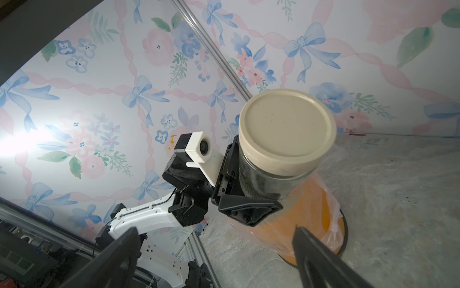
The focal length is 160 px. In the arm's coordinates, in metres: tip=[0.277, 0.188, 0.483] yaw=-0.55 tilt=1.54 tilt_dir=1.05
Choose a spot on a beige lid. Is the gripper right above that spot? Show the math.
Beige lid: at (288, 129)
Going straight down, the gripper lands: below the image
Offset right in the image ≈ 0.066 m
Offset up in the image ≈ 0.067 m
Image right, in the arm's axes = (cos(yaw), sin(yaw)) = (cos(-0.55), sin(-0.55)) = (0.853, -0.523)
Image up, in the arm's axes = (-sin(yaw), cos(yaw)) = (0.523, 0.853)
Move = offset right * image right + offset up * image up = 0.066 * (0.853, -0.523) + 0.067 * (0.523, 0.853) = (0.091, 0.023) m
Target = tip + move = (0.277, 0.188) + (0.091, 0.023) = (0.368, 0.211) m
Length of the move = sqrt(0.091^2 + 0.023^2) = 0.094 m
Lined up (within 0.02 m)? 0.094 >= 0.02, so no
